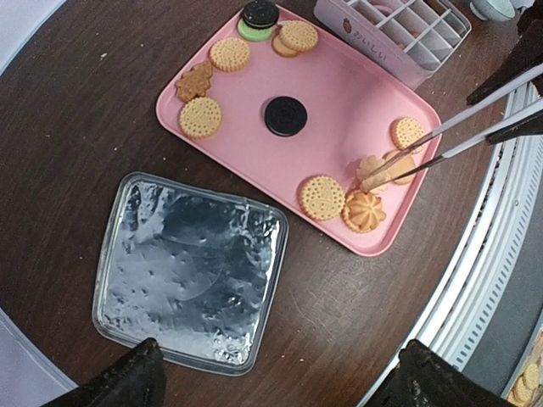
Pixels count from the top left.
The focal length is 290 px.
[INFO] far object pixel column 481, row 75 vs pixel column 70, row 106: Pixel column 481, row 75.
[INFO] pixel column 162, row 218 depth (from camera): 282mm.
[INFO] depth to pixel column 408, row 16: 302mm.
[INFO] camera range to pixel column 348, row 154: 312mm.
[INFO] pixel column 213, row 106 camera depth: 287mm.
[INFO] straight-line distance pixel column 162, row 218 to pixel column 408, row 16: 407mm.
